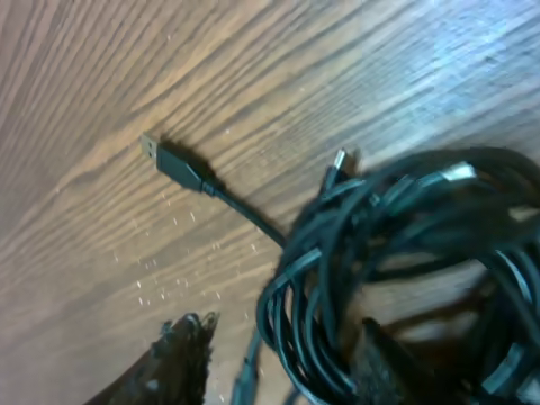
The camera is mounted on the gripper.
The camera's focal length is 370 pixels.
### So is point (205, 46) further from the camera than 300 mm, would you say?
[A] No
[B] Yes
A

### What is the depth value of point (158, 182)?
[A] 198 mm
[B] 33 mm
[C] 109 mm
[D] 60 mm
A

### Which is the closer of the two, point (377, 303) or point (412, 378)?
[A] point (377, 303)
[B] point (412, 378)
B

### How long would a straight line from point (312, 255) to point (66, 21) be?
[A] 120 mm
[B] 328 mm
[C] 198 mm
[D] 72 mm
C

### Please report the distance between the lens and point (66, 21).
[A] 1683 mm
[B] 845 mm
[C] 425 mm
[D] 213 mm
D

### What depth does the camera see point (460, 248) at?
[A] 50 mm
[B] 109 mm
[C] 518 mm
[D] 238 mm
B

### How far is point (460, 248) to point (377, 303)?
[A] 49 mm
[B] 23 mm
A

### What's the straight distance from point (158, 182) over to point (205, 46)?
[A] 33 mm
[B] 50 mm
[C] 74 mm
[D] 112 mm
C

